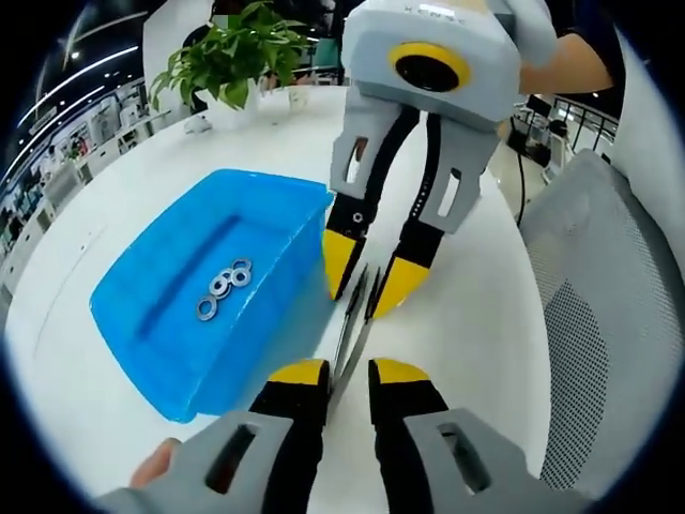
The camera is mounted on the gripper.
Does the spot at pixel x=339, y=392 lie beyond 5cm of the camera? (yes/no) yes
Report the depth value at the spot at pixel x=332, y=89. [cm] 103.8cm
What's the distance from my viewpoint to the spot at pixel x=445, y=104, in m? 0.073m
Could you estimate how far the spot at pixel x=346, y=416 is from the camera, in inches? 4.1in
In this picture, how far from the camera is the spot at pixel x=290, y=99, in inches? 21.1in
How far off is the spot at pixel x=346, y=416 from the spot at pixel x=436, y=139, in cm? 15.6cm
